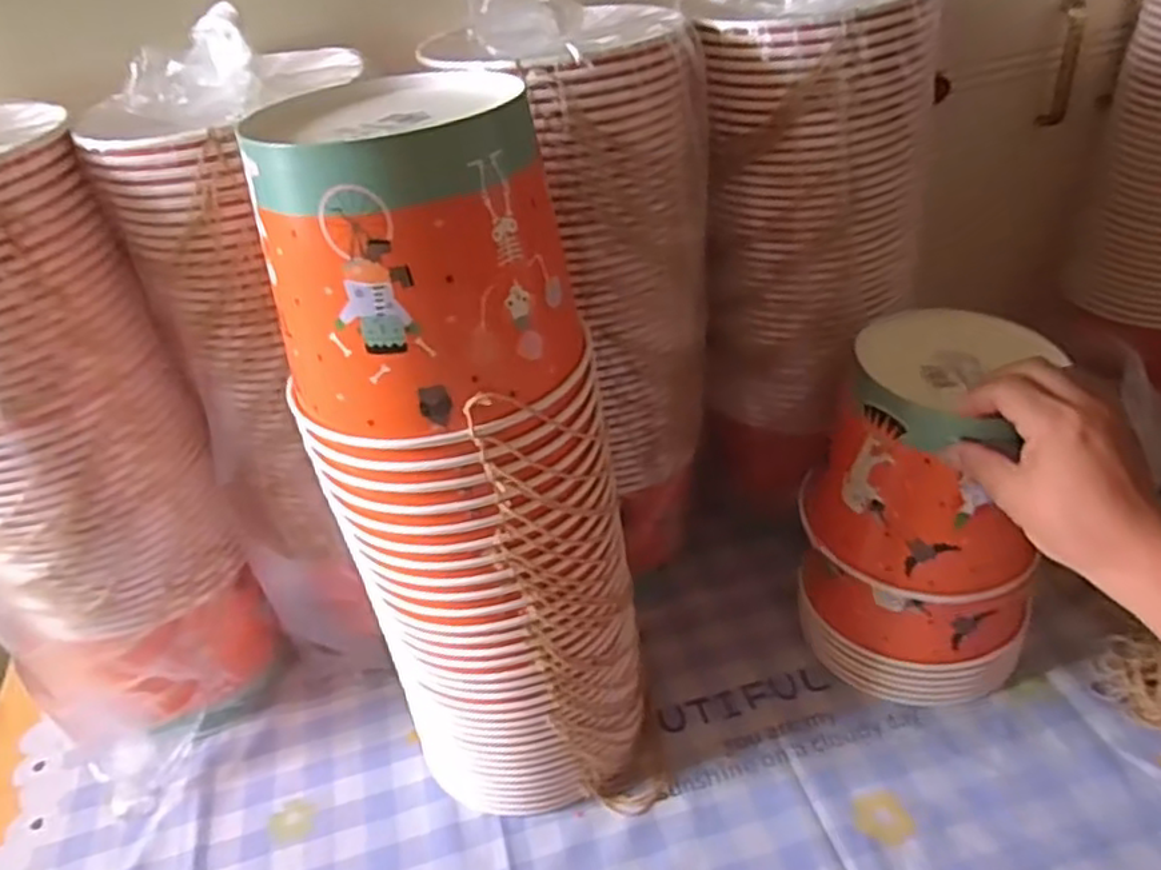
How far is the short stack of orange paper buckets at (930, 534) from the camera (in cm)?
59.8
